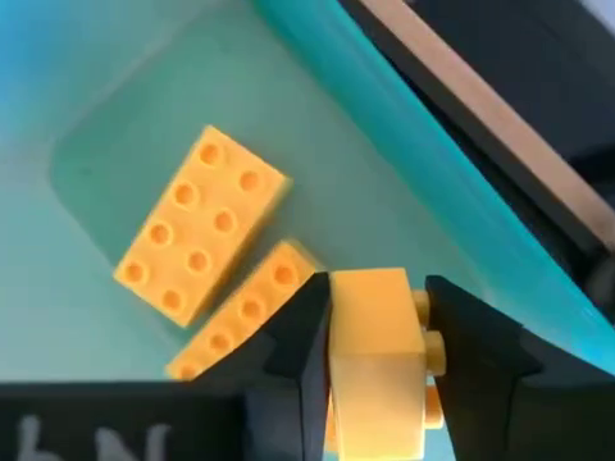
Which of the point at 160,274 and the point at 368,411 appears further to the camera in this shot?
the point at 160,274

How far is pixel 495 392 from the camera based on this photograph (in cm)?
6.4

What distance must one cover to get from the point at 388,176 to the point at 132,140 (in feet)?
0.340

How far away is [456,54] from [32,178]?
0.582 feet

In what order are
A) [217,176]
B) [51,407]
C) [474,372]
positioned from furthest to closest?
[217,176], [474,372], [51,407]

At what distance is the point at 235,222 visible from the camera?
0.474ft

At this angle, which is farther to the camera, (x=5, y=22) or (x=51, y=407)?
(x=5, y=22)

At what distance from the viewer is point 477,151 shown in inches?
5.99

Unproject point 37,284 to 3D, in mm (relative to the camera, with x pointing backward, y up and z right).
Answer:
(-180, -23, -112)

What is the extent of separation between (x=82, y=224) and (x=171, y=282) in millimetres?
57

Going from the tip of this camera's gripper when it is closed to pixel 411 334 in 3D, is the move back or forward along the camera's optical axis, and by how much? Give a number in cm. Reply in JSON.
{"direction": "back", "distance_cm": 2.5}

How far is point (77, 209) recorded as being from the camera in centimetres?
17.6

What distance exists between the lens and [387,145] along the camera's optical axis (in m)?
0.156

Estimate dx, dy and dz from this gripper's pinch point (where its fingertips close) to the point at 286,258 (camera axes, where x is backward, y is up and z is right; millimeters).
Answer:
(-34, 9, -25)

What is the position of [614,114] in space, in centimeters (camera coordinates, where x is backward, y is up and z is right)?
(-14.9, 4.4, 11.7)

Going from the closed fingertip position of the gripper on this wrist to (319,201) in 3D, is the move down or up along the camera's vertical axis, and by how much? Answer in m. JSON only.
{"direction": "up", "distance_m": 0.030}

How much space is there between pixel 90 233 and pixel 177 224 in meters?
0.052

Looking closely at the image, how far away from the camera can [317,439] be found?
3.20 inches

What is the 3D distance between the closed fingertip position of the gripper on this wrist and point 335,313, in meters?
0.021

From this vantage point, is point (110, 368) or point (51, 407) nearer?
point (51, 407)

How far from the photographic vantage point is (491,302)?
15.5cm

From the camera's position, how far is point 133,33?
0.167 metres

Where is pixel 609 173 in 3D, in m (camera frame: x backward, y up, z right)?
(-0.150, 0.022, 0.115)

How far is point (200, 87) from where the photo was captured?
0.167 m

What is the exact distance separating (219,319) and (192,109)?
0.084 m

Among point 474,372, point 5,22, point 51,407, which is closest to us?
point 51,407

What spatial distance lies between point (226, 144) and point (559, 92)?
0.126m
